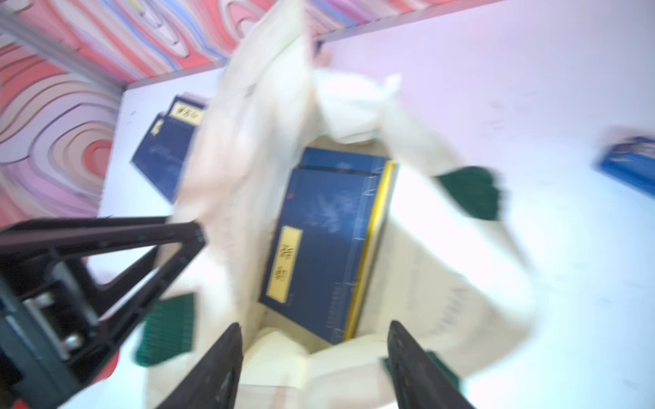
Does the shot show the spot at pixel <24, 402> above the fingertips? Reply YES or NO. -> NO
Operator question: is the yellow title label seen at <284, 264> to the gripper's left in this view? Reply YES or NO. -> YES
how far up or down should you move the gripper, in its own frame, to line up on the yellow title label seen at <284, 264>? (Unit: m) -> down 0.117 meters
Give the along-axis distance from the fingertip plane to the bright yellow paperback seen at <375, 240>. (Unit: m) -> 0.172 meters
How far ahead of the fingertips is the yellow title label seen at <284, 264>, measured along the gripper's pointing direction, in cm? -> 17.8 centimeters
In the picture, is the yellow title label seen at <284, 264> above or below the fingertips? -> above
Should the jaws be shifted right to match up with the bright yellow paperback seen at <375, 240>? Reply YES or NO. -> YES
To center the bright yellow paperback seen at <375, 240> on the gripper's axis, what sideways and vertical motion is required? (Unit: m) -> right 0.069 meters, then down 0.076 meters
